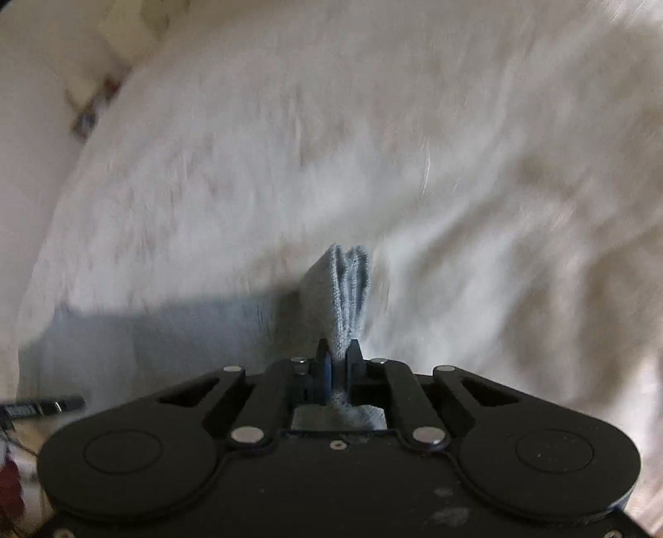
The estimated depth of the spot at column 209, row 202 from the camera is 0.236 meters.
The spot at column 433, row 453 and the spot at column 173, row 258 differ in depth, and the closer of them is the spot at column 433, row 453.
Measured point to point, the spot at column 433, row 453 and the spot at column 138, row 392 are 0.241 meters apart.
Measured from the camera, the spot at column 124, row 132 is 0.496 meters away.
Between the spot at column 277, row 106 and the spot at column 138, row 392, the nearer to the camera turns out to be the spot at column 138, row 392.
